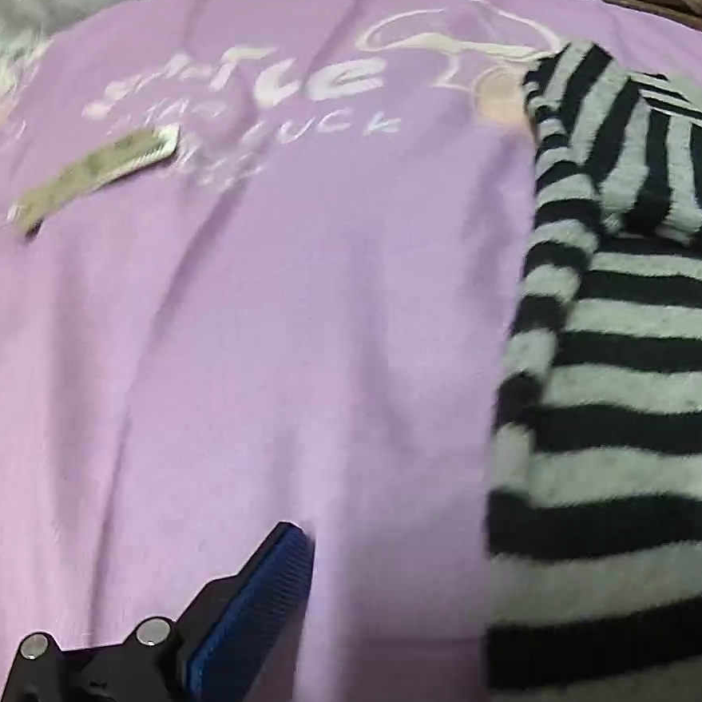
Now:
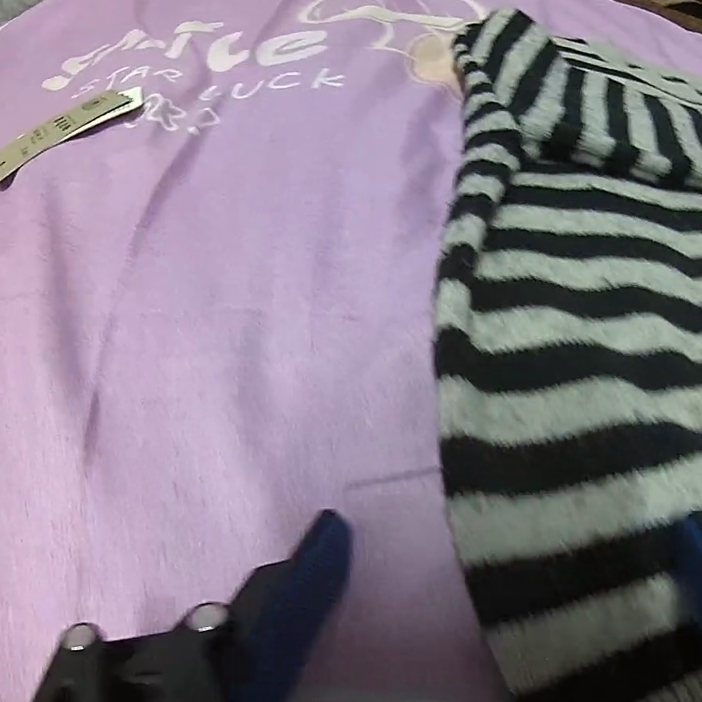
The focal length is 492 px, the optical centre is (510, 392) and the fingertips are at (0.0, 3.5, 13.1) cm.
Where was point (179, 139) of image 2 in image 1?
[214, 193]
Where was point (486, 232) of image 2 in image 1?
[556, 345]
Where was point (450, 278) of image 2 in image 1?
[512, 417]
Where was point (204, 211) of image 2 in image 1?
[237, 287]
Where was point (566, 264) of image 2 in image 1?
[646, 382]
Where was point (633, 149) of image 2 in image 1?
out of view
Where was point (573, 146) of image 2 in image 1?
[659, 221]
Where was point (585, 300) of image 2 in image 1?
[664, 429]
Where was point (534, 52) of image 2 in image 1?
[613, 94]
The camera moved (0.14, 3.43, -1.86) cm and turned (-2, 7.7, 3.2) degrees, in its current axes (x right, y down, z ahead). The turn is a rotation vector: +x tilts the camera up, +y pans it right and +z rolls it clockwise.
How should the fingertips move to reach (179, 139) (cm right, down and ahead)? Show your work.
In image 1: (214, 193)
Lens distortion: too large to triangulate
Depth by eye ≈ 16.4 cm
Right of the camera ≈ -15.1 cm
Down from the camera ≈ -11.5 cm
From the fingertips = (right, down, depth) − fingertips = (-15.1, -11.5, 16.4) − (0.0, 3.5, 13.1) = (-15.1, -15.0, 3.3) cm
Between the fingers? no
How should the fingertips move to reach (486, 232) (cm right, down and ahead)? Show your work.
In image 1: (556, 345)
Lens distortion: small
Corrected for the turn = (556, 345) rotated by (2, -7.7, -3.2) degrees = (487, 327)
Shift in y = 327 − 232 = 95 px
Pixels from centre = 327 − 392 = -65 px
Depth = (focal length × move down − pixels from centre × move ahead) ÷ shift = (492 × 3.43 − (-65) × (-1.86)) ÷ 95 = (1687.56 − 120.9) ÷ 95 = 1566.66 ÷ 95 = 16.5 cm
Right of the camera ≈ -0.8 cm
Down from the camera ≈ -5.6 cm
From the fingertips = (right, down, depth) − fingertips = (-0.8, -5.6, 16.5) − (0.0, 3.5, 13.1) = (-0.8, -9.1, 3.4) cm
Between the fingers? no
